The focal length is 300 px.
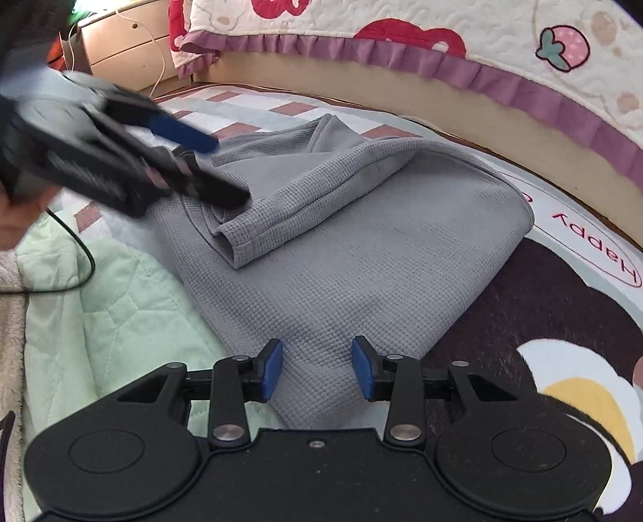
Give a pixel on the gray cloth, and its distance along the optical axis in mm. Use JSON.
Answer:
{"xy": [342, 249], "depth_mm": 178}

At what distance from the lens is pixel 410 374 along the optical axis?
81 mm

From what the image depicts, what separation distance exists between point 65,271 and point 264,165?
0.639 ft

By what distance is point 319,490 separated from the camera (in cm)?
4.2

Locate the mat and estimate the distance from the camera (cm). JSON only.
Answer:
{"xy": [563, 305], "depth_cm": 18.1}

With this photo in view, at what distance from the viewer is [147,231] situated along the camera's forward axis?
10.37 inches

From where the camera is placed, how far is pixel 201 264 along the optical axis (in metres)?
0.179

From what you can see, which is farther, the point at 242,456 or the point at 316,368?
the point at 316,368

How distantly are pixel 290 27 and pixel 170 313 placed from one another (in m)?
0.574

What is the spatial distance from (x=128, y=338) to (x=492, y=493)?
220 mm

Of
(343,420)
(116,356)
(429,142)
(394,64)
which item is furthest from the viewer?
(394,64)

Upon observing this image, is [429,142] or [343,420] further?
[429,142]

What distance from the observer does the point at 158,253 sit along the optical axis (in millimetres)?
240

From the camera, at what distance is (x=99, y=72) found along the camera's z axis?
1.863 feet

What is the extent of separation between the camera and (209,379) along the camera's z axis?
8.2cm

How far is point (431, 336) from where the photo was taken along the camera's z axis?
5.51 inches

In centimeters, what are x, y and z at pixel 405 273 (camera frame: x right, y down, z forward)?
(5.0, 0.0, 16.2)

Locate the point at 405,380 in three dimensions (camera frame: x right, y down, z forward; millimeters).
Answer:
(26, 30, 78)

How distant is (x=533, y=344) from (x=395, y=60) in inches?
16.90
